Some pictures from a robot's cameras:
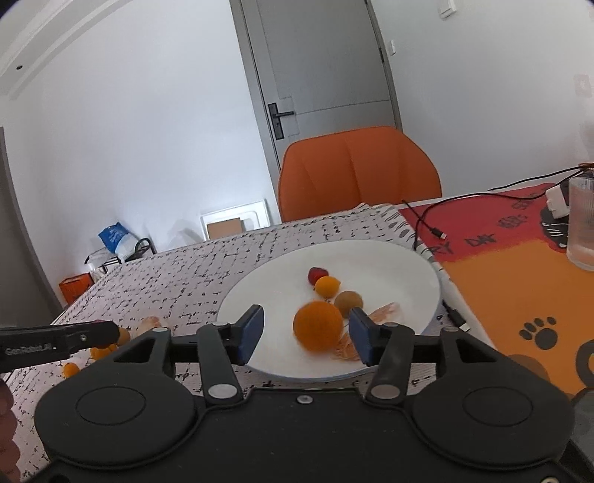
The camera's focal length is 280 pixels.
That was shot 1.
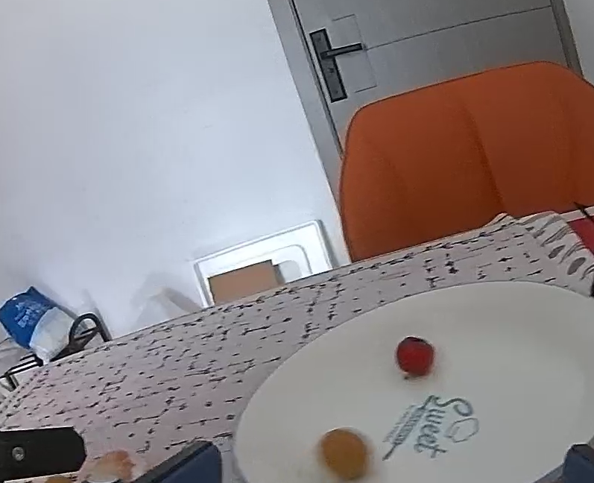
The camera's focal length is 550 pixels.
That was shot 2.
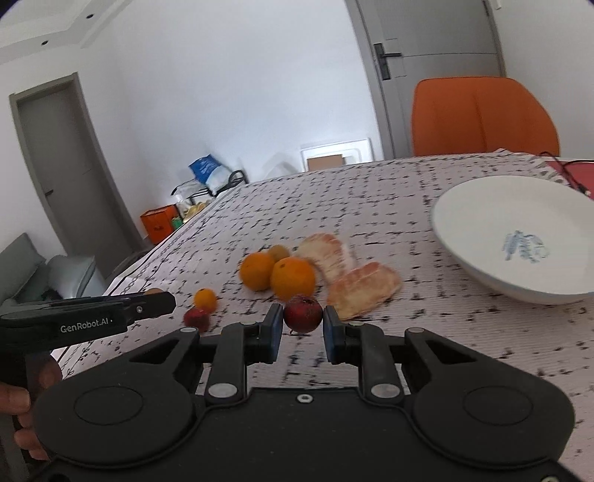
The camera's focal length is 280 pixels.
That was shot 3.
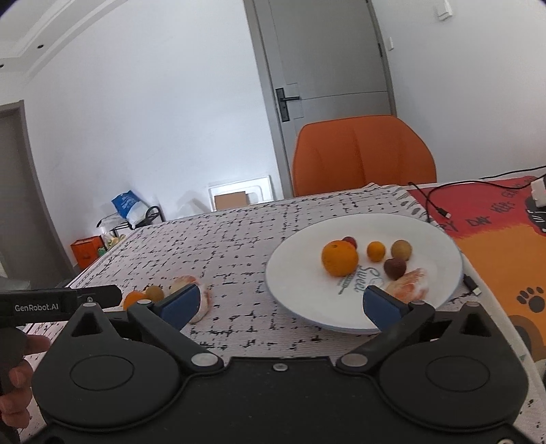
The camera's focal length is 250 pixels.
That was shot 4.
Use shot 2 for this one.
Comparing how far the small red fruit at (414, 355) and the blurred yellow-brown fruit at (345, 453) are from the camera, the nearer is the blurred yellow-brown fruit.
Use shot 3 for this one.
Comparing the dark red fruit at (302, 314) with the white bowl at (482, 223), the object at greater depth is the white bowl.
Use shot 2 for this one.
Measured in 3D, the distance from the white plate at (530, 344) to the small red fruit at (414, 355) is 70 mm.
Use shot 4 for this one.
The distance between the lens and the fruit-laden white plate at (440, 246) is 239 mm.
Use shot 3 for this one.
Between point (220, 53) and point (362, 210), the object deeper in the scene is point (220, 53).
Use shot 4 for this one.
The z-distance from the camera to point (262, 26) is 1335 mm.
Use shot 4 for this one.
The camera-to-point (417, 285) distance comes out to 206 mm.
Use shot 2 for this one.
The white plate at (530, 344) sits 291 mm from the camera.
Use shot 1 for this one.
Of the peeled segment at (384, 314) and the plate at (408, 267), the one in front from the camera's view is the peeled segment.
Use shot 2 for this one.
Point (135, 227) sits 1947 mm from the camera.
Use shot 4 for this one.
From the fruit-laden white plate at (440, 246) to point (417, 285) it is 66 mm.
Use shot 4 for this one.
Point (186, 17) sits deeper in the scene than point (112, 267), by 881 mm.
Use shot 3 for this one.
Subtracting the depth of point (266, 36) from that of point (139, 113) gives 528 mm.
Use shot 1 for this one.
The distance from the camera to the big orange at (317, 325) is 211 mm.
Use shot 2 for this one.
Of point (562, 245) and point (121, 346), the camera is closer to point (562, 245).
